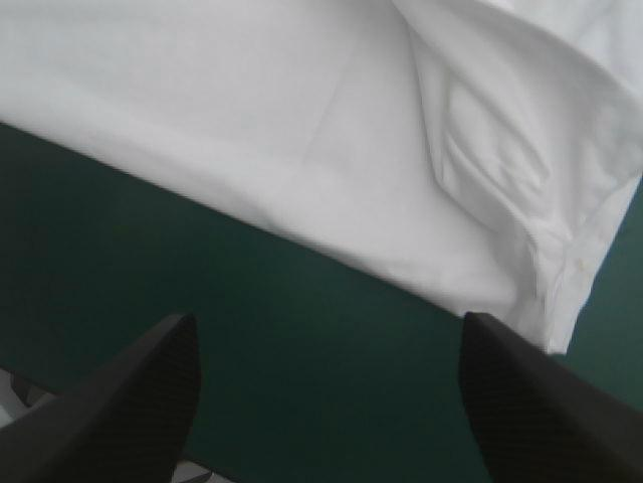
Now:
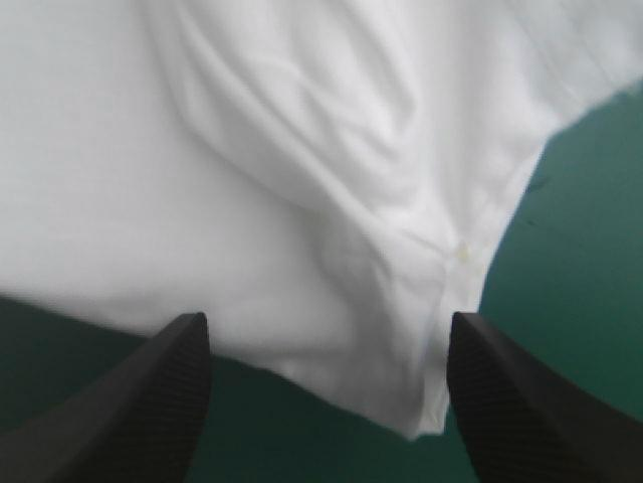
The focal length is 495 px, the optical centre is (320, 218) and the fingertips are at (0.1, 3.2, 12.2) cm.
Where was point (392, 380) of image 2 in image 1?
[535, 309]
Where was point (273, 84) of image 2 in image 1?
[488, 166]
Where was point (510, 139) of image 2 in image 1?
[595, 189]
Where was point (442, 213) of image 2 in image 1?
[565, 224]
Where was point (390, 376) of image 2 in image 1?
[534, 306]
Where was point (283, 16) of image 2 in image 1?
[494, 138]
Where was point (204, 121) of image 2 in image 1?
[450, 182]
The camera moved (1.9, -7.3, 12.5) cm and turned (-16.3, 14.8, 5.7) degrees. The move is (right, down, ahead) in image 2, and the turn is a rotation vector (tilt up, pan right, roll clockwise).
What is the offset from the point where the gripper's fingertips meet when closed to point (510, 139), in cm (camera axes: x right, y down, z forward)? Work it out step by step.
Same point in image 1: (595, 189)
Lens distortion: small
With the camera's turn undone = (595, 189) rotated by (16.3, -14.8, -5.7) degrees = (446, 31)
Shift in y = 31 - 139 = -108 px
Pixels from centre = 31 - 218 = -187 px
Depth = (focal length · move down - pixels from centre · move ahead) / shift = (495 · (-7.3) - (-187) · 12.5) / (-108) = (-3613.5 - (-2337.5)) / (-108) = -1276 / (-108) = 11.8 cm
Right of the camera = (x - centre x) · depth / focal length = (510 - 320) · 11.8 / 495 = 4.5 cm
Down from the camera = (y - centre y) · depth / focal length = (139 - 218) · 11.8 / 495 = -1.9 cm
From the fingertips = (right, down, depth) - fingertips = (4.5, -1.9, 11.8) - (0.1, 3.2, 12.2) = (4.4, -5.1, -0.4) cm
Between the fingers? no
